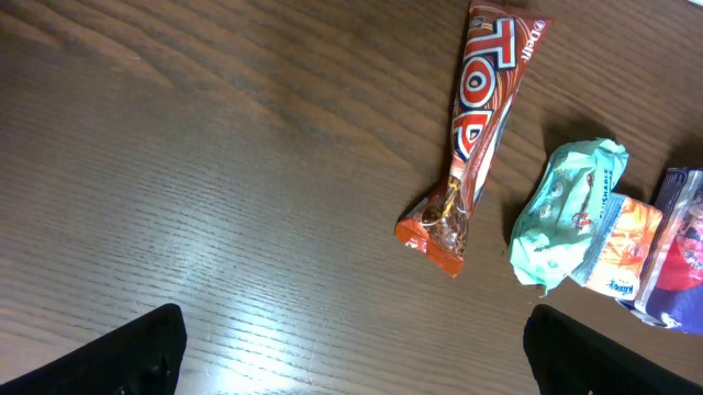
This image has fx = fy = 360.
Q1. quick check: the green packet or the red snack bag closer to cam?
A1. the red snack bag

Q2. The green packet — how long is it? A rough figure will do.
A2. 11 centimetres

